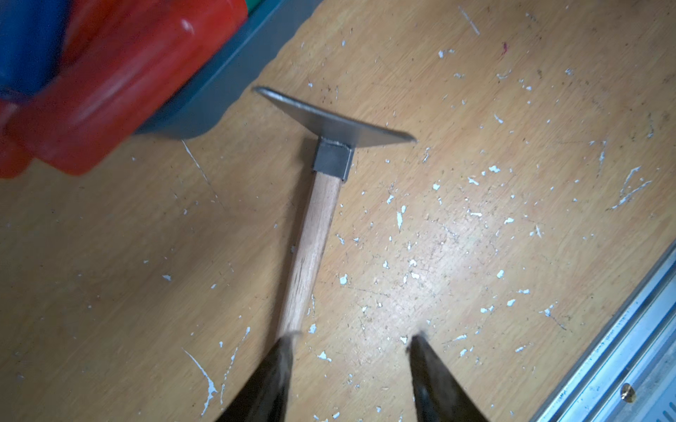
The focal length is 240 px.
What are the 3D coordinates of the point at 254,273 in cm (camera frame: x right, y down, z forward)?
(-7.9, 5.1, 21.0)

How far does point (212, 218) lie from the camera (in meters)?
0.205

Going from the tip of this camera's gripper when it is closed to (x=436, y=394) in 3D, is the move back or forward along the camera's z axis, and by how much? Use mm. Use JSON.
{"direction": "back", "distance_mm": 29}

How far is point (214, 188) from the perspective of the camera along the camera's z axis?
20.5cm

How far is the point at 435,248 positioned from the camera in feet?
0.746

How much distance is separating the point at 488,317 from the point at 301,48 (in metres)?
0.297

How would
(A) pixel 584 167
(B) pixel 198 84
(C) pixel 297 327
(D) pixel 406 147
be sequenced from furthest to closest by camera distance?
(A) pixel 584 167
(D) pixel 406 147
(C) pixel 297 327
(B) pixel 198 84

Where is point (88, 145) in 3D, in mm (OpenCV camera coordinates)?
(-102, -25, 94)

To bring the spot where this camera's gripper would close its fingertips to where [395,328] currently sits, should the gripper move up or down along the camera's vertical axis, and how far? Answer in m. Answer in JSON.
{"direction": "down", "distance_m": 0.053}

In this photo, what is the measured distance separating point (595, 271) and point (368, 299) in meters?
0.241

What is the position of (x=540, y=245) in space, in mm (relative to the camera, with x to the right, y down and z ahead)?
(200, 32, 239)

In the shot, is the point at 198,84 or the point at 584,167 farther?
the point at 584,167

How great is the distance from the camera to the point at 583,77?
0.787 feet

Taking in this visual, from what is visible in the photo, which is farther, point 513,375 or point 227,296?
point 513,375

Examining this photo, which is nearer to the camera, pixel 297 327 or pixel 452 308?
pixel 297 327

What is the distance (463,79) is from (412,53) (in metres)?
0.054

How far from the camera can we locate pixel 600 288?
24.7 centimetres

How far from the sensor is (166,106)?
13.0 centimetres

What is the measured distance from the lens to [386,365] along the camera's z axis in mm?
224

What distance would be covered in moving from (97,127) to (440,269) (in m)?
0.249

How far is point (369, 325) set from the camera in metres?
0.222

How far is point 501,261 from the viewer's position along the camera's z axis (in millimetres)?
235

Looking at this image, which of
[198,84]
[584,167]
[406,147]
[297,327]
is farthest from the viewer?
[584,167]

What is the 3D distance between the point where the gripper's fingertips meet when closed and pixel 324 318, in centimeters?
13.0

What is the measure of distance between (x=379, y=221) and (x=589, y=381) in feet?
0.901

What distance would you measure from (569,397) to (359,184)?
11.85 inches

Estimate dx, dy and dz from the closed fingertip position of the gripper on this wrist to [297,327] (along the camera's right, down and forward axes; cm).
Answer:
(-3.9, 4.1, 10.6)
